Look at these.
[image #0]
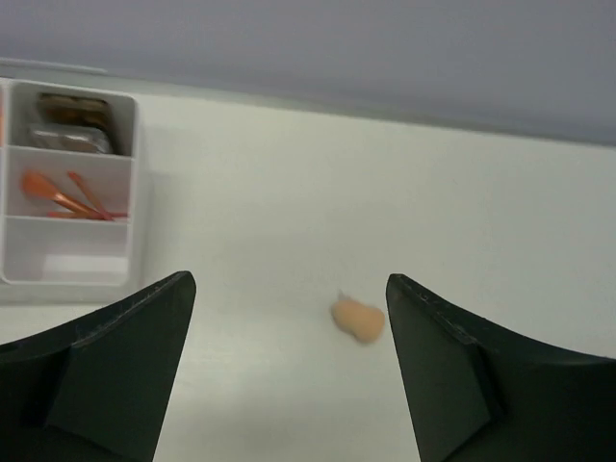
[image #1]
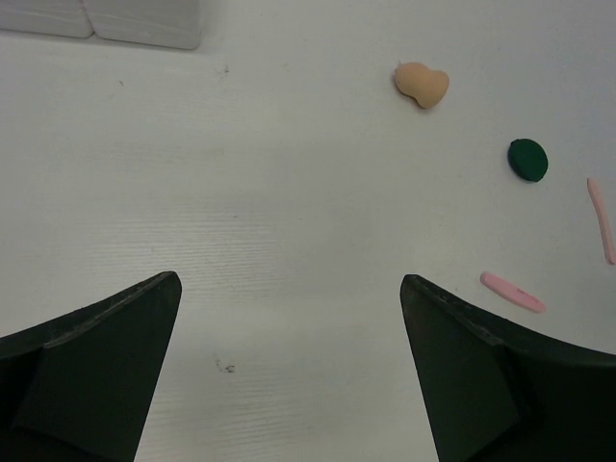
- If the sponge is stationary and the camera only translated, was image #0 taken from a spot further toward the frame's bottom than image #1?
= no
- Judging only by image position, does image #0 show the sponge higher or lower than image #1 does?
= lower
